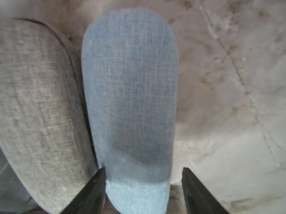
How far must the end effector travel sideways and vertically to aim directly at the grey fabric case located at (31, 102)? In centimetres, please. A rough figure will do. Answer in a sentence.
Answer:
The offset is 6 centimeters to the left and 6 centimeters up.
